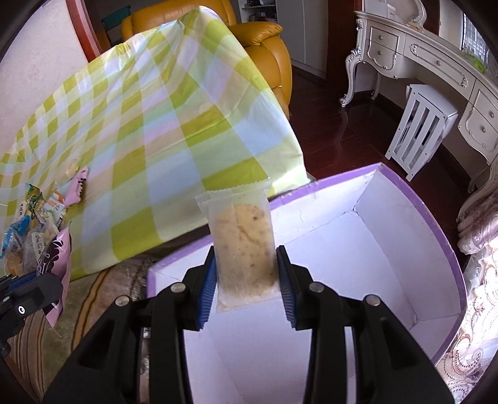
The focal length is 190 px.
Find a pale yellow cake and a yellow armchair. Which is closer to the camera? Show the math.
Pale yellow cake: pixel (243, 236), depth ≈ 11.1 cm
Yellow armchair: pixel (265, 47), depth ≈ 75.6 cm
Compare the depths: 11.1 < 75.6
Closer to the camera: pale yellow cake
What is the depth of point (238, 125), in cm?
21.0
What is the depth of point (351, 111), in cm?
118.6
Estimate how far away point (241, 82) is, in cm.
19.4
